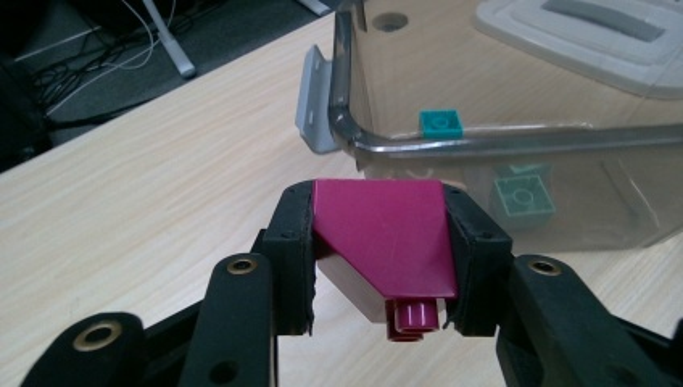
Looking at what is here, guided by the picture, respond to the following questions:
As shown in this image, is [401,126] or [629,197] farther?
[401,126]

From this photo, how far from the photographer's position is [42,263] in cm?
29.4

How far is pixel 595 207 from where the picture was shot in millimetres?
185

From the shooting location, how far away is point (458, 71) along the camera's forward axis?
0.941 feet

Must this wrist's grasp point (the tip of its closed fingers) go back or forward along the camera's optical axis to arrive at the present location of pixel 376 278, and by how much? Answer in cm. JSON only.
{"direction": "back", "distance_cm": 3.2}

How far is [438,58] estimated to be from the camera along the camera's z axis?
0.278 metres

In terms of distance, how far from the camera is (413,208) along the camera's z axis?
0.092m

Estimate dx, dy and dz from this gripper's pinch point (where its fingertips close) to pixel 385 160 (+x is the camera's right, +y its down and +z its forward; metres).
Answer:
(0.009, -0.021, 0.034)

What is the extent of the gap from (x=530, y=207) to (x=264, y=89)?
0.318 m

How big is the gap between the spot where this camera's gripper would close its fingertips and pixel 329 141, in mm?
87

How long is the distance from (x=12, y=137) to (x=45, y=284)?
1447mm

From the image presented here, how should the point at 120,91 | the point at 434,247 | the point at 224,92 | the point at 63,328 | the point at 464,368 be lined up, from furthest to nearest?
the point at 120,91
the point at 224,92
the point at 63,328
the point at 464,368
the point at 434,247

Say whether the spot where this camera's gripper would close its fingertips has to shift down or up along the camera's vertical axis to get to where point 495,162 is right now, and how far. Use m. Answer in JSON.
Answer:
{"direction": "up", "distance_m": 0.020}

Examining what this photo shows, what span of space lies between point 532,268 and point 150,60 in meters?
2.053

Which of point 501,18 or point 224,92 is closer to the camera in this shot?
point 501,18

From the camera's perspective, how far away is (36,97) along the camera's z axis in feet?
5.260

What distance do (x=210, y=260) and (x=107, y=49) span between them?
82.98 inches

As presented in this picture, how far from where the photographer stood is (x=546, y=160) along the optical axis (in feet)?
0.458

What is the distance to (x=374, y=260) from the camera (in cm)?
8.4

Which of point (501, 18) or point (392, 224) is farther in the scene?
point (501, 18)

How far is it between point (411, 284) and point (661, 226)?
0.696 feet

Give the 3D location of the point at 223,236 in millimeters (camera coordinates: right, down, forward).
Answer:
(-97, 35, 287)

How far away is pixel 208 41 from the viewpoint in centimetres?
178.5

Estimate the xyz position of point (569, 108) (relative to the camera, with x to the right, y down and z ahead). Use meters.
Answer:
(0.200, -0.075, 0.305)

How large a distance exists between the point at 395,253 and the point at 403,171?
0.083 metres

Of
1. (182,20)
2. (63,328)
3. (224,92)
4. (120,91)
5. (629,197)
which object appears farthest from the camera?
(182,20)

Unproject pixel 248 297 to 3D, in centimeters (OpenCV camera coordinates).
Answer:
(-1.6, 1.8, 6.2)
